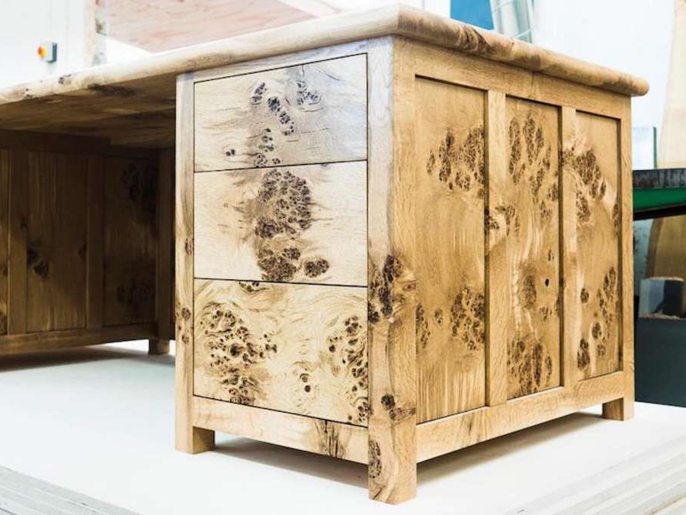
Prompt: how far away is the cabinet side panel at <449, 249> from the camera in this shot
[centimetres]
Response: Depth: 223.9 cm.

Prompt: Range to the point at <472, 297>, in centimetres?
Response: I'd estimate 229.7 cm.

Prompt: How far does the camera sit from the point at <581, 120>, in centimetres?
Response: Depth: 260.8 cm.

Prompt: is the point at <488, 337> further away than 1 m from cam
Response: yep

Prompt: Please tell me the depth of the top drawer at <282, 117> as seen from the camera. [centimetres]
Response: Looks like 228.4 cm.

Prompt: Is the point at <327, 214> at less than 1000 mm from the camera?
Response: nope

